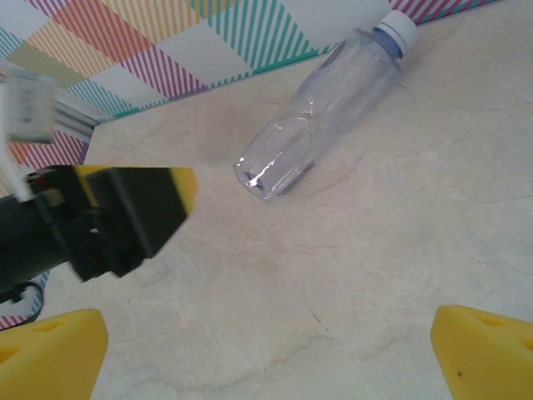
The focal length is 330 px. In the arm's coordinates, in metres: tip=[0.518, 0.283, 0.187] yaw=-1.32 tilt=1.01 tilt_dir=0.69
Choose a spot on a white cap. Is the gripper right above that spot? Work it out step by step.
White cap: pixel (396, 24)
Going straight down, the gripper lands at: (407, 334)
Offset right in the picture ≈ 0.042 m (as if seen from straight overhead; perspective puts the point's pixel left of the landing spot)
Offset up in the picture ≈ 0.231 m
Picture right, in the arm's axes = (cos(yaw), sin(yaw)) = (cos(-1.32), sin(-1.32)) = (0.248, -0.969)
Picture up, in the arm's axes = (-sin(yaw), cos(yaw)) = (0.969, 0.248)
Move = offset right · picture right + offset up · picture up = 0.042 · (0.248, -0.969) + 0.231 · (0.969, 0.248) = (0.234, 0.017) m
Goal = tip + move = (0.518, 0.283) + (0.234, 0.017) = (0.752, 0.300) m
Length of the move = √(0.234² + 0.017²) = 0.235 m
Lined up (within 0.02 m)? 0.235 ≥ 0.02, so no
